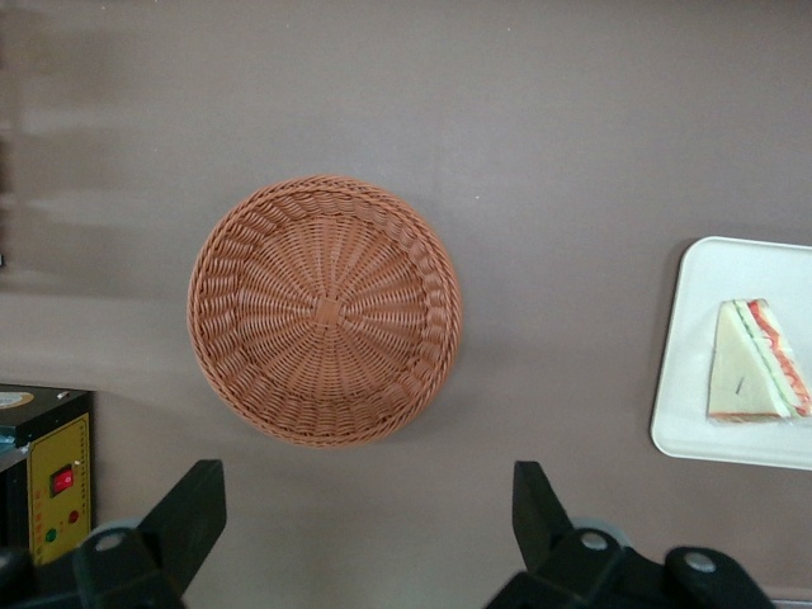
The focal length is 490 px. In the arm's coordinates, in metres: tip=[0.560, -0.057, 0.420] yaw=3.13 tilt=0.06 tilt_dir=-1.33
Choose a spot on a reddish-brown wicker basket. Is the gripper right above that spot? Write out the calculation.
Reddish-brown wicker basket: at (325, 307)
Going straight down, the gripper lands at: (401, 317)
Error right in the picture ≈ -0.088 m
Error up in the picture ≈ 0.012 m
Picture right, in the arm's axes = (cos(yaw), sin(yaw)) = (cos(3.13), sin(3.13)) = (-1.000, 0.012)
Picture up, in the arm's axes = (-sin(yaw), cos(yaw)) = (-0.012, -1.000)
Move = error right · picture right + error up · picture up = -0.088 · (-1.000, 0.012) + 0.012 · (-0.012, -1.000) = (0.088, -0.013) m
Goal = tip + move = (0.560, -0.057) + (0.088, -0.013) = (0.648, -0.070) m
Length of the move = √(0.088² + (-0.013)²) = 0.089 m
Lined up (within 0.02 m)? 0.089 ≥ 0.02, so no
